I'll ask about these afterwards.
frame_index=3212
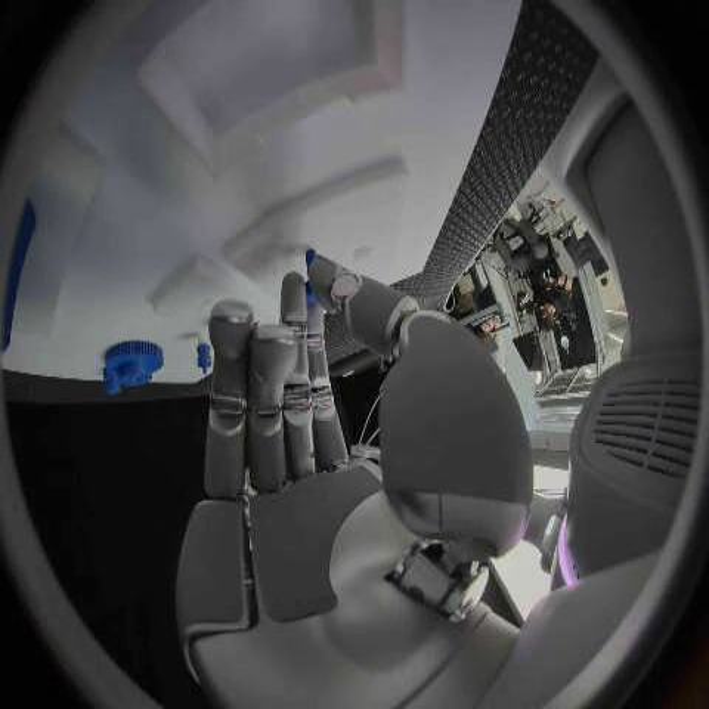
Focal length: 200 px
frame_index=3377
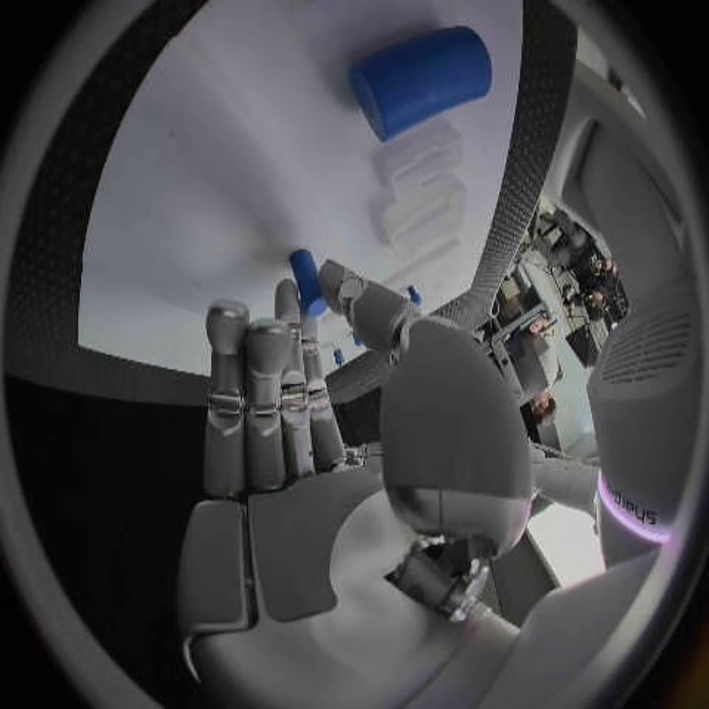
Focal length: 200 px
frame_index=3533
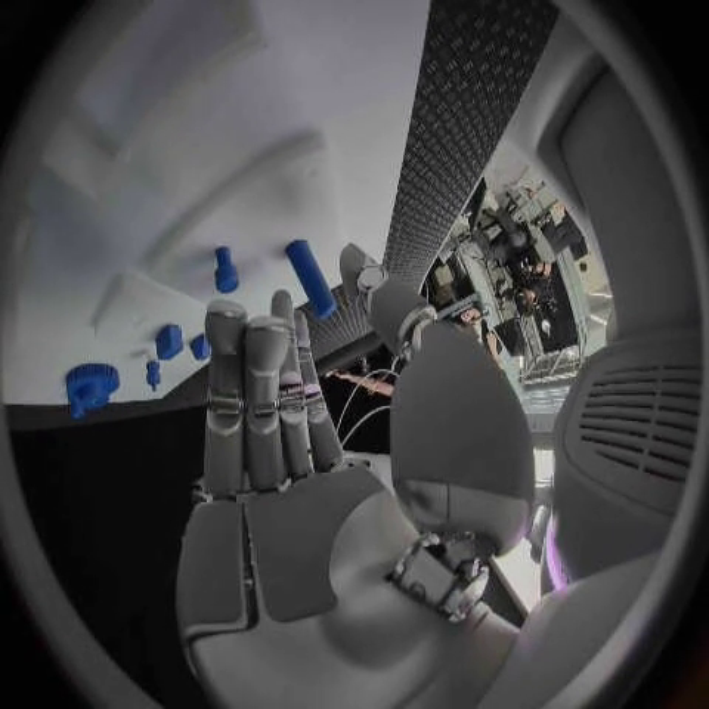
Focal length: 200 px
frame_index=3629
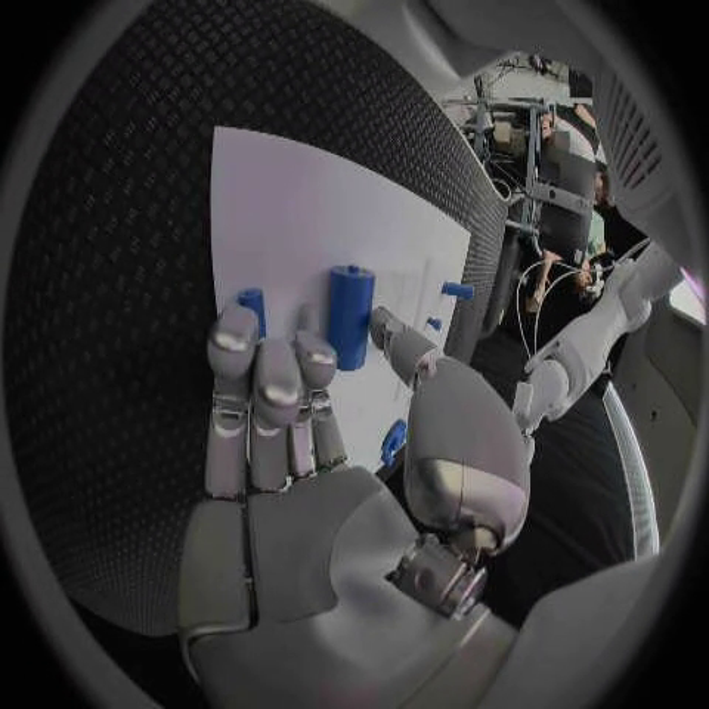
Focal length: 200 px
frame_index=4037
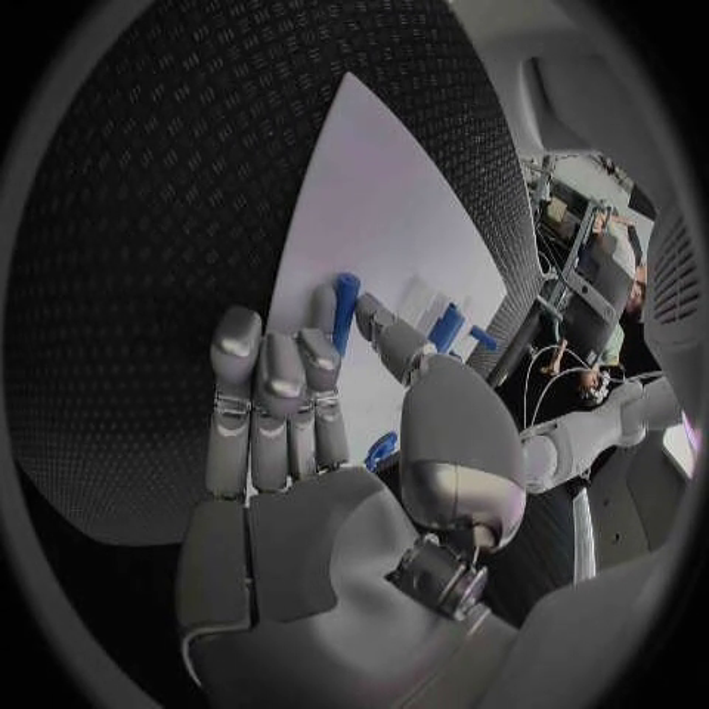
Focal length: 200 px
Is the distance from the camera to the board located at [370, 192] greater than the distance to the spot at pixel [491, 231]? no
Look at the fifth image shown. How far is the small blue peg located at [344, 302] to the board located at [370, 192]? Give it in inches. 2.3
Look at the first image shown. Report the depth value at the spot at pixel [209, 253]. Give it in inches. 3.6
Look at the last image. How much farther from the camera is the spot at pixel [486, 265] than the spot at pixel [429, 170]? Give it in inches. 3.9
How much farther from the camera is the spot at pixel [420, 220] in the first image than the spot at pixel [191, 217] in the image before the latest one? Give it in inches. 2.6
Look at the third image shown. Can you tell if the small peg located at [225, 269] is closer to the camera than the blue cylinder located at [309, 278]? yes
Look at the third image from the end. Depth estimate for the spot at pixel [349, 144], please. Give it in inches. 3.1
